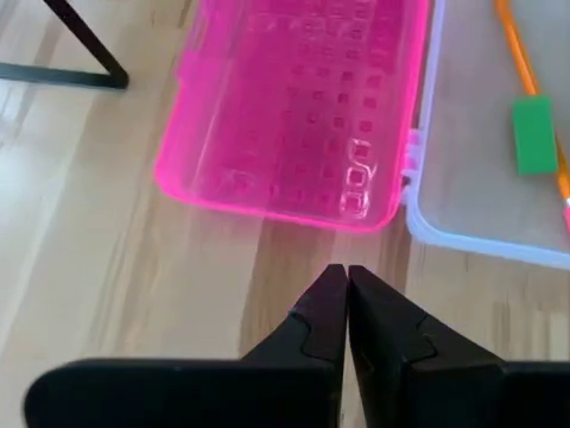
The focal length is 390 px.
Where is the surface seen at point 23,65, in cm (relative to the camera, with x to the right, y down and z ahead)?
(-18.7, -10.6, 29.2)

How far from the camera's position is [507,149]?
0.223m

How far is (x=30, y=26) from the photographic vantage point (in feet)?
0.992

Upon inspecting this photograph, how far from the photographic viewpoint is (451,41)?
0.820 ft

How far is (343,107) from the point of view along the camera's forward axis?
0.801 feet

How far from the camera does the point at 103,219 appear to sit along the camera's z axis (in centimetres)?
24.9

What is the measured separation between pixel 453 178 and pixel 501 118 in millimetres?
53

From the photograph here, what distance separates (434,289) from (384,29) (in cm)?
17.6

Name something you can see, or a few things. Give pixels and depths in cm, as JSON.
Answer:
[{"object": "orange pencil", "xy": [568, 181], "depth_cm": 20.6}]

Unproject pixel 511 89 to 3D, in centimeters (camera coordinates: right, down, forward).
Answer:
(14.5, -8.0, 23.4)

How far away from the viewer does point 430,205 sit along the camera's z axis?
0.723 ft

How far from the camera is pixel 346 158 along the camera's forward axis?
234 mm

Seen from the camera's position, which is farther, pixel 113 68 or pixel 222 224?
pixel 113 68

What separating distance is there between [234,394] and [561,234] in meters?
0.233

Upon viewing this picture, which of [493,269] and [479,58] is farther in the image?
[479,58]

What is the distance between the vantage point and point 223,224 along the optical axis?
236 millimetres

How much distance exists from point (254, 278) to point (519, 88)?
0.671 feet

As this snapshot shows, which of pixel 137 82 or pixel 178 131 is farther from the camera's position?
pixel 137 82
